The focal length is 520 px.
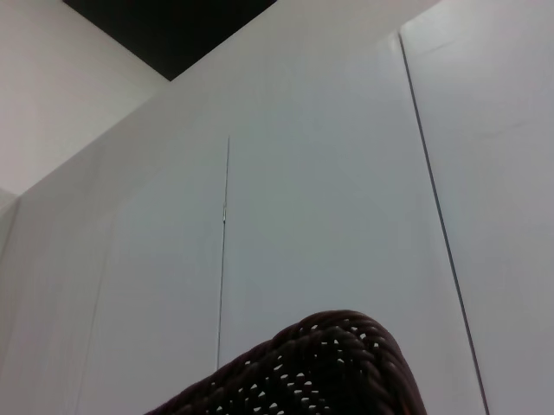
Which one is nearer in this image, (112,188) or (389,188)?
(389,188)

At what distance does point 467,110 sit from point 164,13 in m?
1.63

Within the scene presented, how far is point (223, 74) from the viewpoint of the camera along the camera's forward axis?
4.057 ft

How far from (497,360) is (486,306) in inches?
2.34

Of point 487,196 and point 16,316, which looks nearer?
point 487,196

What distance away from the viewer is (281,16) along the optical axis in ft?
3.88

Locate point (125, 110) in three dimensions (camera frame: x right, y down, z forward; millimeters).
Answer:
(-640, -400, 2140)

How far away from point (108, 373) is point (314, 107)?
634 mm

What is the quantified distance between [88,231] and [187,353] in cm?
58.8

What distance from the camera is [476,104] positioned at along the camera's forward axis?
716 mm

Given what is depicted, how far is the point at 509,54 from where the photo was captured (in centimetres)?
71.6

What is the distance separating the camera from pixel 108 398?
971 mm

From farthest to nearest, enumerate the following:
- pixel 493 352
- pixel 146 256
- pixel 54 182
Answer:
pixel 54 182, pixel 146 256, pixel 493 352

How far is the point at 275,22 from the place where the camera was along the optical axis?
3.899ft

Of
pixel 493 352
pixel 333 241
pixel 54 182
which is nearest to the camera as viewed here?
pixel 493 352

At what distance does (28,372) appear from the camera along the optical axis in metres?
1.21

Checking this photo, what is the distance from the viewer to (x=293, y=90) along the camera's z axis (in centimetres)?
101.5

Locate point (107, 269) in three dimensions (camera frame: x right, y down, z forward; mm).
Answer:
(-393, 137, 1185)

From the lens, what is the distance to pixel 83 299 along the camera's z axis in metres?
1.20

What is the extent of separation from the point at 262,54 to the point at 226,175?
30.5cm

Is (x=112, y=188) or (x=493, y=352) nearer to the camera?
(x=493, y=352)

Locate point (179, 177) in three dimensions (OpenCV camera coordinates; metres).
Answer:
(-0.228, -0.068, 1.156)

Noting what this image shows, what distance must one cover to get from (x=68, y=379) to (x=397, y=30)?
932mm
